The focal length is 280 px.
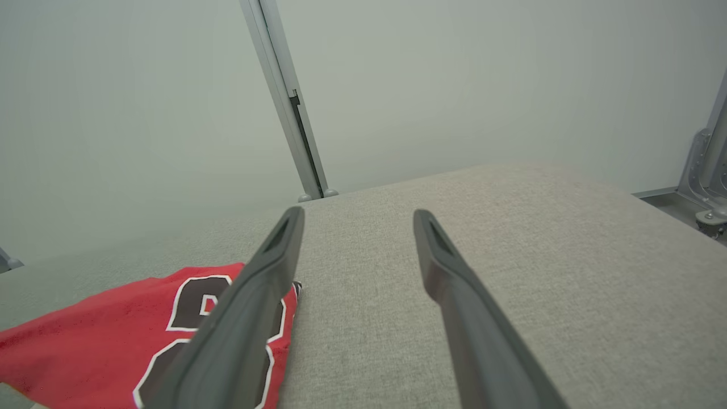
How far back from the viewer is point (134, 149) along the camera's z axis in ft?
2.15

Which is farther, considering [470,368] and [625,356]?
[625,356]

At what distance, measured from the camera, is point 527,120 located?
649 mm

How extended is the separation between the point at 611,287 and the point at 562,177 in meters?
0.20

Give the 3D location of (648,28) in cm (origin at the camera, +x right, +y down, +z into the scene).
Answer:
(61.0, -36.8, 55.0)

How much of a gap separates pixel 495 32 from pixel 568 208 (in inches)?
17.66

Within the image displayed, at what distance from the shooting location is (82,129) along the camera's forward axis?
0.63m

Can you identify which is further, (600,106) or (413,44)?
(600,106)

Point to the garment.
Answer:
[113,334]

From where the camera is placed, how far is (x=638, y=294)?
0.626 feet

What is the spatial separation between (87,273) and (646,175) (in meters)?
1.22

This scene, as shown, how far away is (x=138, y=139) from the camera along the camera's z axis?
644 mm

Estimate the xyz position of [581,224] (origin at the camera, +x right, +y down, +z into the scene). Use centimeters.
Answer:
(21.5, 2.3, 26.6)

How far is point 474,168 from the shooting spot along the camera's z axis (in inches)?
17.01

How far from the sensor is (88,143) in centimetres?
64.1

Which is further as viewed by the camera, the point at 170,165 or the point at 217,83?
the point at 170,165

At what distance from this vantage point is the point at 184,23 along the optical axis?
1.771 feet

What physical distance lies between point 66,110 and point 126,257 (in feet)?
1.62
